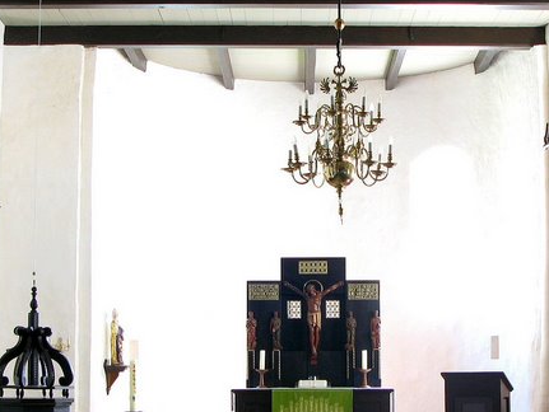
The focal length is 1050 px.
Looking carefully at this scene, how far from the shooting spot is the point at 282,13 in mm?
11159

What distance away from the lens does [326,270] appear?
1226 centimetres

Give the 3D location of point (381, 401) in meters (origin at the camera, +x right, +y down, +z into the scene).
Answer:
(1.16, 2.12, 11.21)

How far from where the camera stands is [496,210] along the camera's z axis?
13.1 m

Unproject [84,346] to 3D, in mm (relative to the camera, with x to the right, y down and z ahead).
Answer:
(-2032, 1514, 11236)

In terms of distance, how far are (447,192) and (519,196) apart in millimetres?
1449

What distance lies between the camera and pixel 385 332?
1351 centimetres

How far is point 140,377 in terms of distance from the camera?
42.1 ft

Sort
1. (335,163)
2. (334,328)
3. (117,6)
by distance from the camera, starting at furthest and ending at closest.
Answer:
1. (334,328)
2. (117,6)
3. (335,163)

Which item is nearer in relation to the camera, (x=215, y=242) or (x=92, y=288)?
(x=92, y=288)

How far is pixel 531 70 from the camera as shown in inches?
473

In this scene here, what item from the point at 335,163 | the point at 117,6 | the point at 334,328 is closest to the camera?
the point at 335,163

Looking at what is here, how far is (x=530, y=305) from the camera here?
11814mm

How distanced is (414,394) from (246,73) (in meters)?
4.77

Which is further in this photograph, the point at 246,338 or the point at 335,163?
the point at 246,338

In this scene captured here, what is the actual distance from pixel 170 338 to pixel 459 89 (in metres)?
4.96

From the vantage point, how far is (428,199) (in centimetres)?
1377

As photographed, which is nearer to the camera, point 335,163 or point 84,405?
point 335,163

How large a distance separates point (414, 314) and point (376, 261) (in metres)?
0.88

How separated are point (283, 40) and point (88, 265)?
3245 millimetres

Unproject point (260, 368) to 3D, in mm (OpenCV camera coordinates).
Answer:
(-158, 1846, 11807)

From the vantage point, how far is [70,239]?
11290 mm

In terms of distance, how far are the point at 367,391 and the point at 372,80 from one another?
4.80 meters
